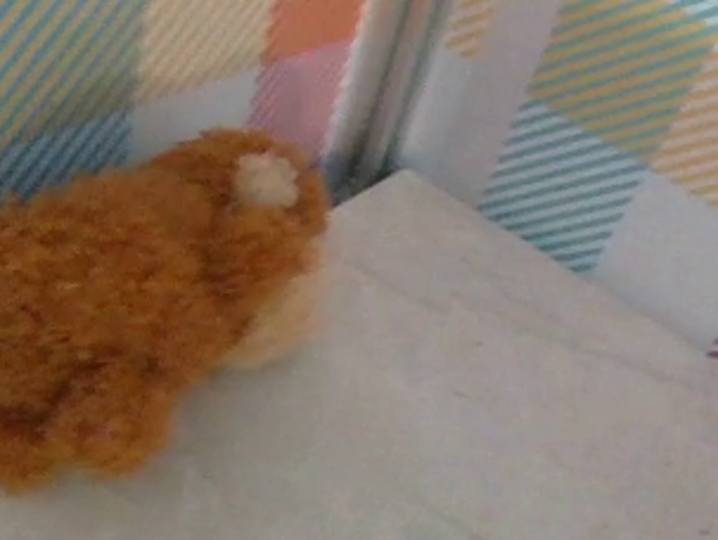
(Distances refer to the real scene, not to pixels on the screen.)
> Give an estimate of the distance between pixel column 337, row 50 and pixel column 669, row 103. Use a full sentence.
The actual distance between pixel column 337, row 50 and pixel column 669, row 103 is close to 19.2 cm.
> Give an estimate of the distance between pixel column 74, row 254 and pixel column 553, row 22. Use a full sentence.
The actual distance between pixel column 74, row 254 and pixel column 553, row 22 is close to 32.4 cm.
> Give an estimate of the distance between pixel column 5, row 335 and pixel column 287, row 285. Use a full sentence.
The actual distance between pixel column 5, row 335 and pixel column 287, row 285 is close to 10.1 cm.
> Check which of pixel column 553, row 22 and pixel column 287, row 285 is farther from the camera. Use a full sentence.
From the camera's viewpoint, the farther of pixel column 553, row 22 and pixel column 287, row 285 is pixel column 553, row 22.
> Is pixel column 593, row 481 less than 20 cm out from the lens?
No.
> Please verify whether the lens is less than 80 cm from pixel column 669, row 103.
Yes.
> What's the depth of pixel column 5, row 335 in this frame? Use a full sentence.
From the lens, pixel column 5, row 335 is about 32.5 cm away.
